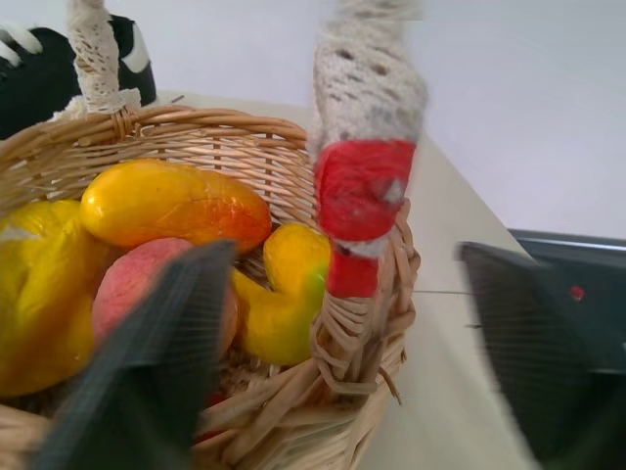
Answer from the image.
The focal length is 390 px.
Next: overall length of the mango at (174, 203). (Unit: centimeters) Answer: 9.7
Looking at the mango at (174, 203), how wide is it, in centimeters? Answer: 3.9
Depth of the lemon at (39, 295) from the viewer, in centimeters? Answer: 16.1
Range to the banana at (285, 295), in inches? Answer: 7.5
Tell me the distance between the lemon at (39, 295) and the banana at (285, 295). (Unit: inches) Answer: 4.2
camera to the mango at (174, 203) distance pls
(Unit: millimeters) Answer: 190
